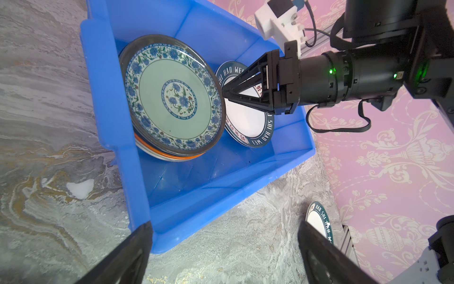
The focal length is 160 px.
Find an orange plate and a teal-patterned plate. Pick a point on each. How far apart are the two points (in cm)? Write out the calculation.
Orange plate: pixel (156, 151), depth ≈ 17.9 cm
Teal-patterned plate: pixel (177, 104), depth ≈ 21.6 cm
Difference in the image plane ≈ 5.8 cm
Depth difference = 21.6 - 17.9 = 3.7 cm
Distance = √(difference in the image plane² + depth difference²) = √(5.8² + 3.7²) = 6.9 cm
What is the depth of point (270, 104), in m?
0.203
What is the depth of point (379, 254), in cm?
60.3
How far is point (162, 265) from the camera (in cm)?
19.5
